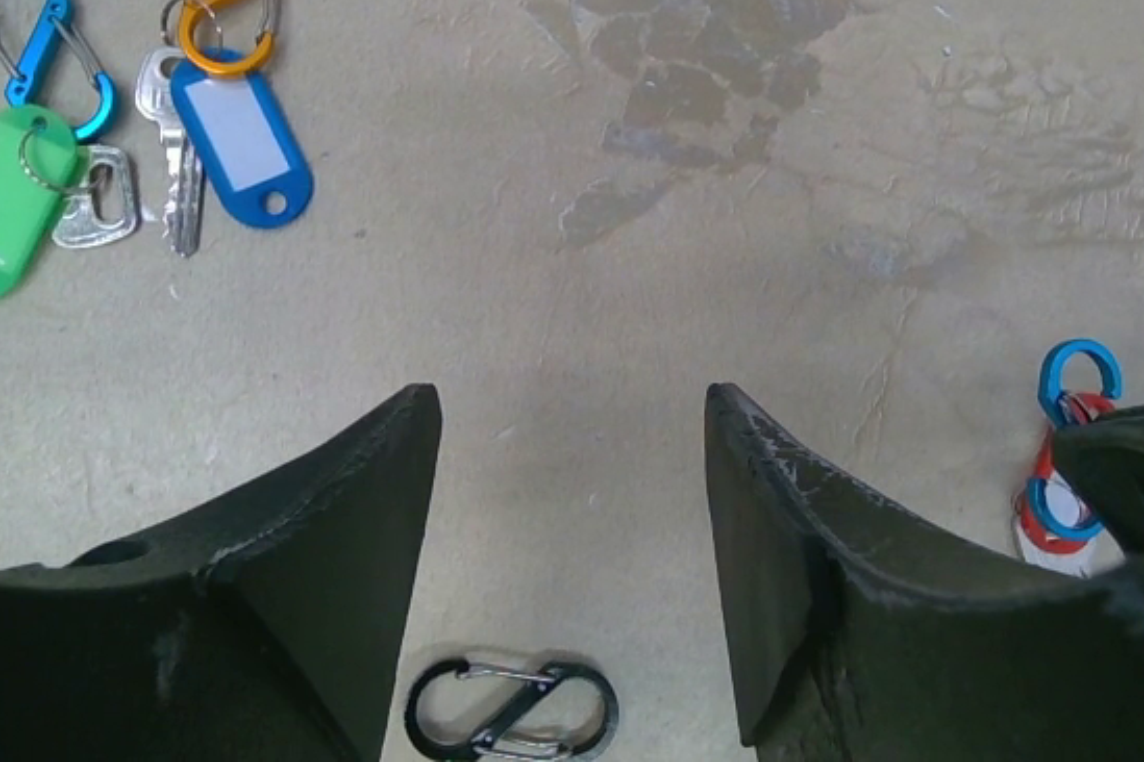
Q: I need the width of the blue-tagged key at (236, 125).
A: 0.9 inches
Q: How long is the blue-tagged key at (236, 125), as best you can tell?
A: 1.6 inches
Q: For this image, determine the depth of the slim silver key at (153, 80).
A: 7.9 inches
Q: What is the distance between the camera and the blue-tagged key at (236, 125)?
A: 8.0 inches
